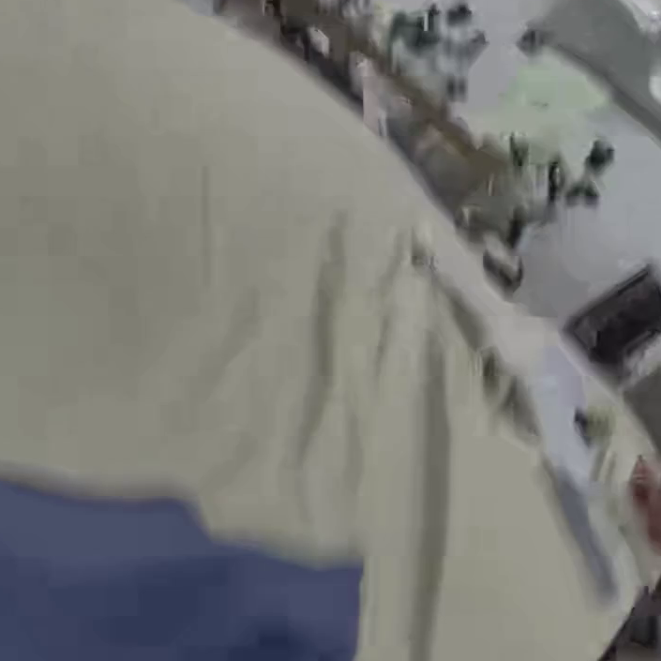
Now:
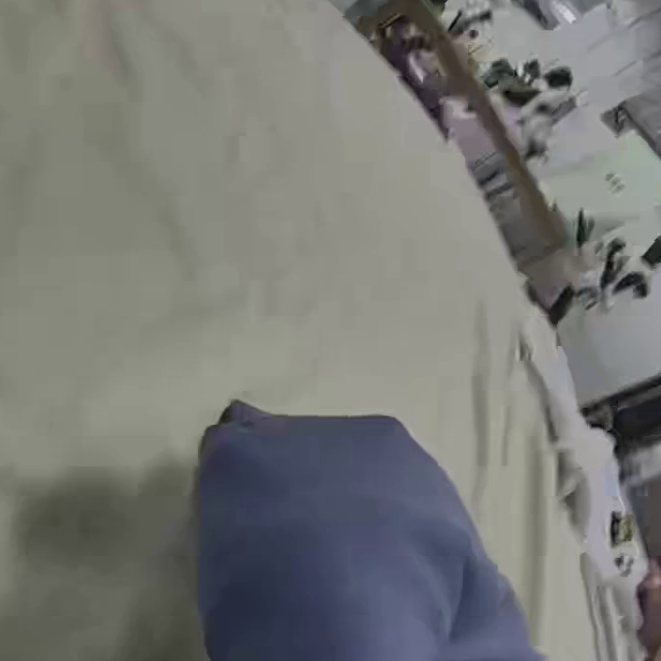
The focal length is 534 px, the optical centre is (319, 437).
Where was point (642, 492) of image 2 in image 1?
[640, 391]
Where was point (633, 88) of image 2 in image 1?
[537, 10]
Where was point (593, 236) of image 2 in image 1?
[530, 157]
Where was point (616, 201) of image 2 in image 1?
[545, 119]
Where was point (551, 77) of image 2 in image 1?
[451, 16]
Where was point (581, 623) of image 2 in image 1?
[553, 542]
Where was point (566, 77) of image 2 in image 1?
[465, 13]
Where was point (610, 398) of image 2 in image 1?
[589, 310]
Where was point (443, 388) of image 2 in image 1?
[249, 300]
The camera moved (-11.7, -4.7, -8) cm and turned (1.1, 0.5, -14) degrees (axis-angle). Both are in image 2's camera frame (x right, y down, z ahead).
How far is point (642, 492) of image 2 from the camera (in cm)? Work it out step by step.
In image 1: (640, 391)
Lens distortion: too large to triangulate
Depth by eye: about 319.4 cm
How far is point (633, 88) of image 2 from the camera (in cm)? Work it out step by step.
In image 1: (537, 10)
Lens distortion: too large to triangulate
Depth by eye: about 522.8 cm
